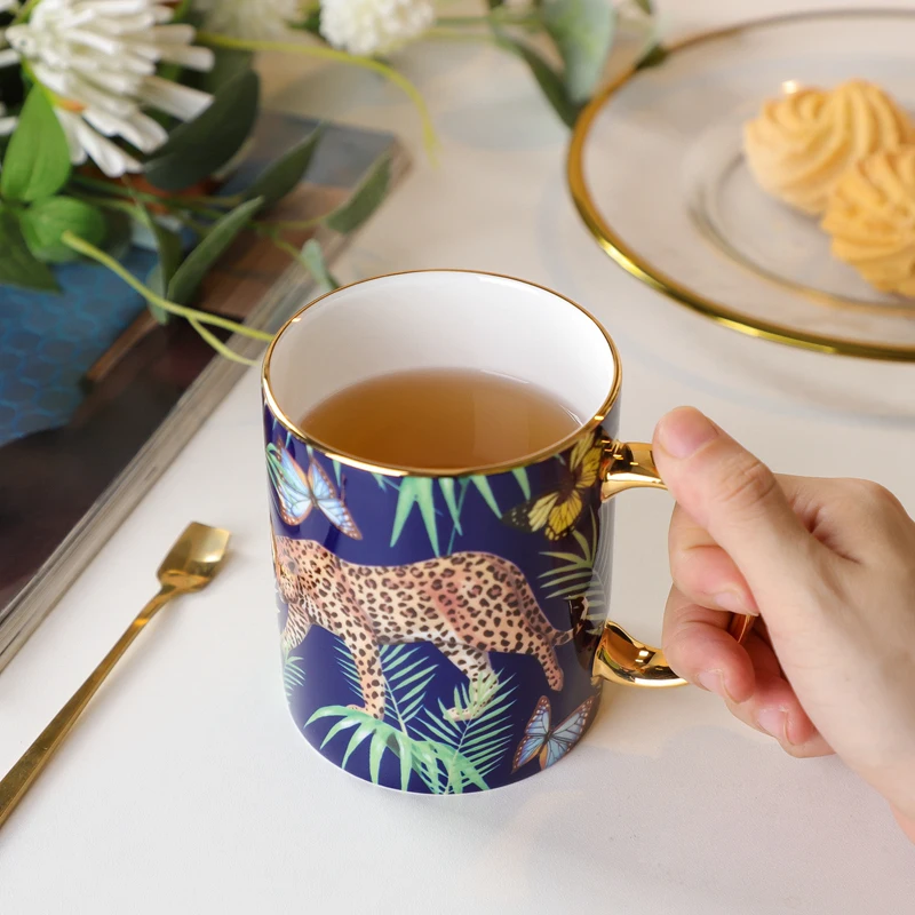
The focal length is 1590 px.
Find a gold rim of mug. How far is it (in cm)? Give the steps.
Position in the image: (463, 469)
Edges: (268, 400), (618, 390)
Size in pixels = sqrt((618 - 268)**2 + (400 - 390)**2) = 350 px
Actual size ~ 7.8 cm
Distance from the camera = focal length * actual size / size in pixels = 1590 * 7.8 / 350 = 35.4 cm
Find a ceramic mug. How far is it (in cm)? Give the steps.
Position in the image: (437, 549)
Edges: (437, 270), (460, 792)
Size in pixels = sqrt((460 - 437)**2 + (792 - 270)**2) = 523 px
Actual size ~ 12.5 cm
Distance from the camera = focal length * actual size / size in pixels = 1590 * 12.5 / 523 = 38.0 cm
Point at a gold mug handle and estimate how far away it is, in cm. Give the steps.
Position in the image: (614, 638)
Edges: (628, 442), (646, 684)
Size in pixels = sqrt((646 - 628)**2 + (684 - 442)**2) = 243 px
Actual size ~ 6.3 cm
Distance from the camera = focal length * actual size / size in pixels = 1590 * 6.3 / 243 = 41.2 cm
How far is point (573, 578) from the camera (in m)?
0.377
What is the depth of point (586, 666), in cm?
39.9
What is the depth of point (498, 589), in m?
0.363
